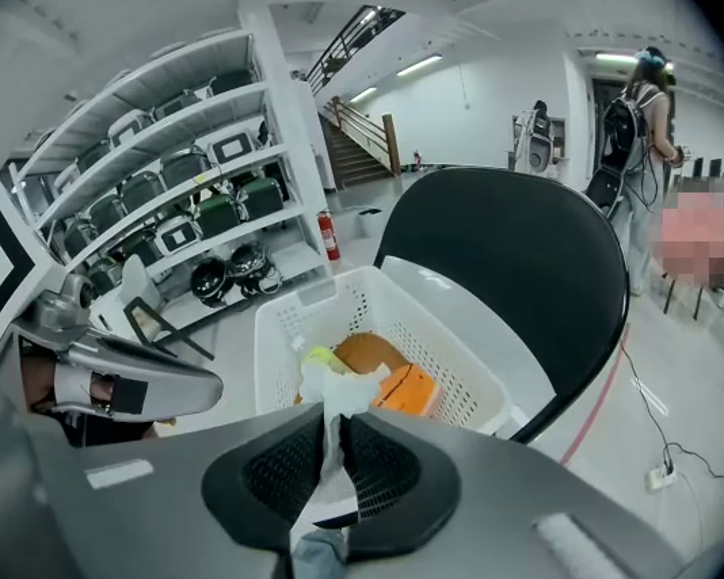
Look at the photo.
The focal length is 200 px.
Work out which of pixel x=328, y=271 and pixel x=365, y=229 is closer to the camera. Answer: pixel x=328, y=271
Estimate the camera's range to pixel x=509, y=263. Answer: 0.8 feet
At what distance from the camera does pixel x=162, y=270 appear? Answer: 3.4 feet
